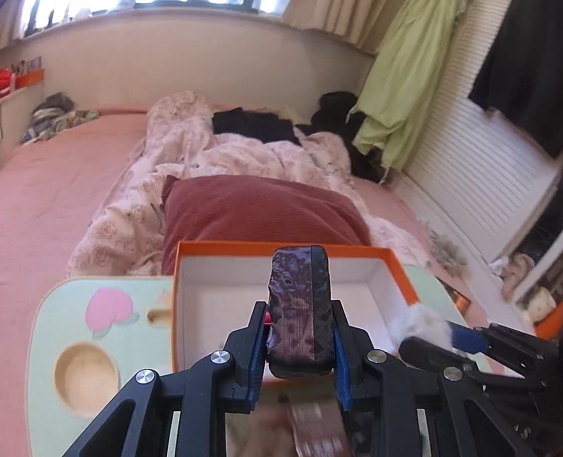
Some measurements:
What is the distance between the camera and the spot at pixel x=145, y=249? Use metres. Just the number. 0.375
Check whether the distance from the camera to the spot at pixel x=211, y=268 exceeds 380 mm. nope
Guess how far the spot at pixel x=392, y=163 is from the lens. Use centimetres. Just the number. 96.6
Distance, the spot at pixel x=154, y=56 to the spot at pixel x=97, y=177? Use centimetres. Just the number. 72.1
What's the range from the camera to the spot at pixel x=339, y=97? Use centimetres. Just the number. 119.6
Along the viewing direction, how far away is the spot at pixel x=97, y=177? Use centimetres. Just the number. 64.1
